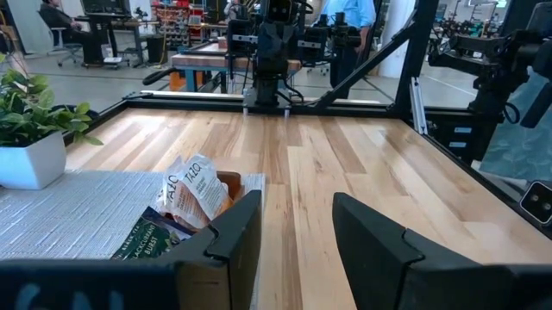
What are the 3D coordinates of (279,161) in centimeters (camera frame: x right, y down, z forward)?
(0.2, 0.7, 50.2)

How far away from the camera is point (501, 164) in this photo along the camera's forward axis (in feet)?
7.635

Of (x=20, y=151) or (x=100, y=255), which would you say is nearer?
(x=100, y=255)

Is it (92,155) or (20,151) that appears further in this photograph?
(92,155)

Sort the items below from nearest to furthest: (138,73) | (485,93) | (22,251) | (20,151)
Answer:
(22,251) → (20,151) → (485,93) → (138,73)

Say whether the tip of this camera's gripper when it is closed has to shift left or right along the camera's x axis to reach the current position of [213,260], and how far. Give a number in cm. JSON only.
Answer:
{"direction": "left", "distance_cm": 2.3}

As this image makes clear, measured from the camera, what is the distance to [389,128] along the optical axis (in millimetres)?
693

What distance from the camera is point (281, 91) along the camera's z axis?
0.781 metres

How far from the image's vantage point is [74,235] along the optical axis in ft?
1.030

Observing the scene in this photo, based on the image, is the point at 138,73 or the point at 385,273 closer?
the point at 385,273

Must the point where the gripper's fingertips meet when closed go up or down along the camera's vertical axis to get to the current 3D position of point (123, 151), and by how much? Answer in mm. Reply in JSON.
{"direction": "up", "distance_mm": 29}

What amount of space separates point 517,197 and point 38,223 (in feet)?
2.129

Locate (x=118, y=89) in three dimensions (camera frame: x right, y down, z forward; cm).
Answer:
(-180.8, -77.5, 314.3)

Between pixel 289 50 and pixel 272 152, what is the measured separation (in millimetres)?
193

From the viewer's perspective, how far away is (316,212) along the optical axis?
1.235 feet

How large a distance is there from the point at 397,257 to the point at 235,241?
0.122 ft

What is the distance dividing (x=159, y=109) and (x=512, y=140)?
2652 mm

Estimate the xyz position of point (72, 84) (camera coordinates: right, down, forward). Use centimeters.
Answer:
(-240.3, -85.1, 323.6)

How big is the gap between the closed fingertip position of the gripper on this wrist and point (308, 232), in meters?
0.242

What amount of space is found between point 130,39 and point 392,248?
497.0 cm

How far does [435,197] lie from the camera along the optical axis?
1.379 ft

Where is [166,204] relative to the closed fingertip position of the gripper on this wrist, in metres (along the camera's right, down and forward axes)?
(-0.110, 0.023, 0.139)

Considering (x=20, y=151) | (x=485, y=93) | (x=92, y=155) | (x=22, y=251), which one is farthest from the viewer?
(x=485, y=93)

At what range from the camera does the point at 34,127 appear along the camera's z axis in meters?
0.349

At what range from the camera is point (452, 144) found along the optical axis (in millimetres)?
800

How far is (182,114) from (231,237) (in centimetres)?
69.7

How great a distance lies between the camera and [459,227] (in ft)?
1.173
